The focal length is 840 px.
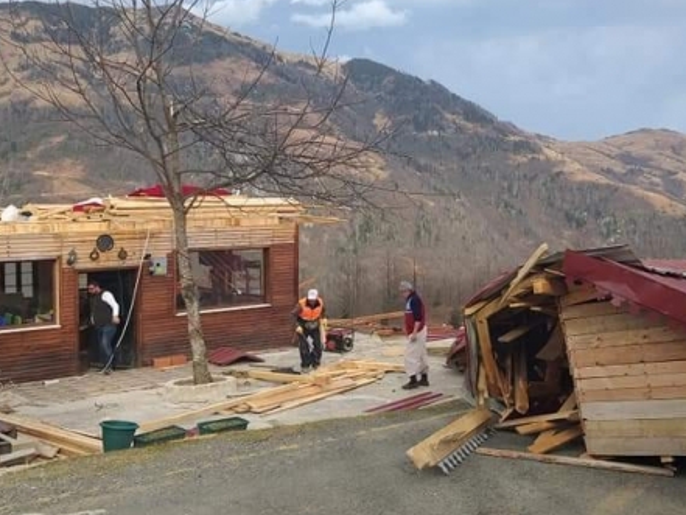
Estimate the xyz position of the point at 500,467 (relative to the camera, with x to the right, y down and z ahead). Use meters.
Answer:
(1.44, 1.92, 7.71)

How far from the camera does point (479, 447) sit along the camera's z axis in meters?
8.46

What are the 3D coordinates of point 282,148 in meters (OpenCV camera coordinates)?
(-1.02, -1.86, 14.47)

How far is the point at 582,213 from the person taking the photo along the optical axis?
77.1 meters

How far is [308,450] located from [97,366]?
39.9ft

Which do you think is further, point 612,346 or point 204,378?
point 204,378

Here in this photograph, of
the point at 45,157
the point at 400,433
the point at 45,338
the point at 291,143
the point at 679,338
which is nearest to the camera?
the point at 679,338

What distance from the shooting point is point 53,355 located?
1841cm

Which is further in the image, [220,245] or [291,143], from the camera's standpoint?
[220,245]

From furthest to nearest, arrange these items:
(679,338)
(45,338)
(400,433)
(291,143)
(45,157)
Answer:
(45,157) → (45,338) → (291,143) → (400,433) → (679,338)

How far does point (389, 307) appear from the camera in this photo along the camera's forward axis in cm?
3103

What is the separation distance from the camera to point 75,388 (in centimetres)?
1741

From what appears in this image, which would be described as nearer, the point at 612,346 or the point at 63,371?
the point at 612,346

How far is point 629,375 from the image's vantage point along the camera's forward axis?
7.66 metres

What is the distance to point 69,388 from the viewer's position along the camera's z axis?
17417mm

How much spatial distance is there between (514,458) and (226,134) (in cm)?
892

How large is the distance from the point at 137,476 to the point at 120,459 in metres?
0.90

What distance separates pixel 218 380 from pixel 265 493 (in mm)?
9317

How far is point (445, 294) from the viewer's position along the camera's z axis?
108ft

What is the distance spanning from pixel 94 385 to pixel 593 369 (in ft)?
40.6

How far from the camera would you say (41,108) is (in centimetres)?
7820

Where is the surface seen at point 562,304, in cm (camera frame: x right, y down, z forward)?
(227, 49, 861)

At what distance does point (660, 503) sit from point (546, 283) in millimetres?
2703
